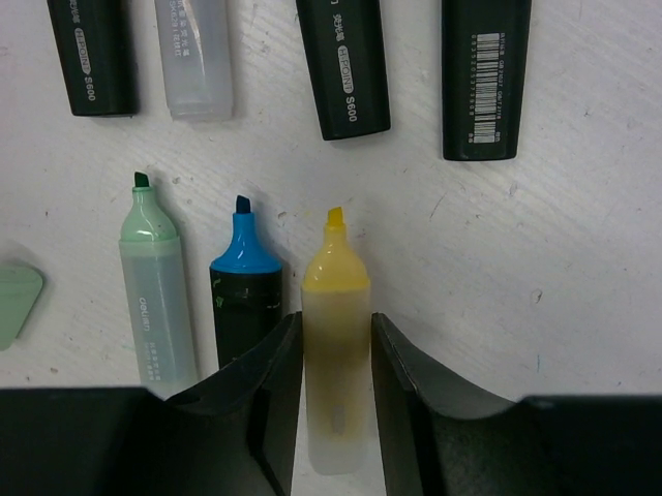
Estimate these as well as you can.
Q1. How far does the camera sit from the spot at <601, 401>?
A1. About 3.4 centimeters from the camera.

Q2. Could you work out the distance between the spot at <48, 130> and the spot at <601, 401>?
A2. My estimate is 19.7 centimeters.

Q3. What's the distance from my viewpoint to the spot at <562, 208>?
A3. 14.3 centimeters from the camera.

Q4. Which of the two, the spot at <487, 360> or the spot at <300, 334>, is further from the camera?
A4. I think the spot at <487, 360>.

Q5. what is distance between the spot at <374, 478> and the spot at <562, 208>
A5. approx 13.7 centimeters

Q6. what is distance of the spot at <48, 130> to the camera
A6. I'd say 16.0 centimeters.

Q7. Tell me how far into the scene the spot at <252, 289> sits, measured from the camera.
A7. 14.8 centimeters from the camera.

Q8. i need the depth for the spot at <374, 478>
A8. It's 17.9 centimeters away.

